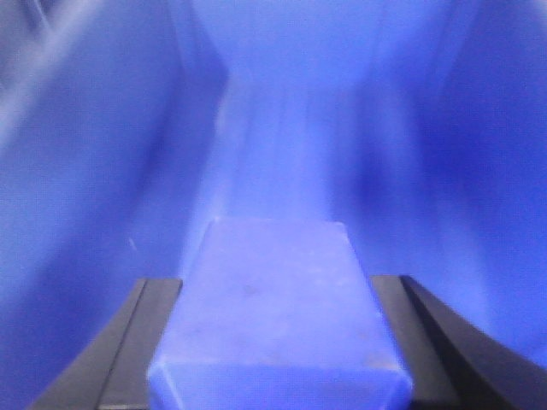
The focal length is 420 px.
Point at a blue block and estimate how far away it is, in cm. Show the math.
Pixel: (278, 326)
Edge pixels: (172, 314), (382, 314)
Size in the image = 382 - 172 = 210 px
Actual size ≈ 3.9 cm
Distance = focal length · actual size / size in the image = 420 · 3.9 / 210 = 7.8 cm
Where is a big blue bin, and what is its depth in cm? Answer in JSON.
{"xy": [158, 117], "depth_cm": 43.9}
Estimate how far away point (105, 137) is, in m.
0.330
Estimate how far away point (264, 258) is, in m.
0.096
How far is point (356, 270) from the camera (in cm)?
9.3
